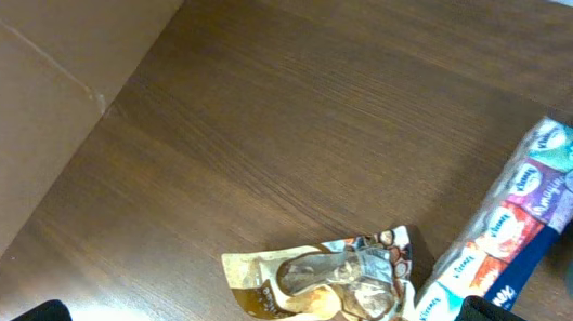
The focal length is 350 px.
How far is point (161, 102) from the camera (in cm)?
56.0
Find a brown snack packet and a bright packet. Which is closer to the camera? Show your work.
Brown snack packet: pixel (296, 284), depth ~ 39.3 cm
Bright packet: pixel (556, 168), depth ~ 35.1 cm
Comparison: 35.1 < 39.3
Answer: bright packet
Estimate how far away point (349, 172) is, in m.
0.461
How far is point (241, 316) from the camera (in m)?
0.437
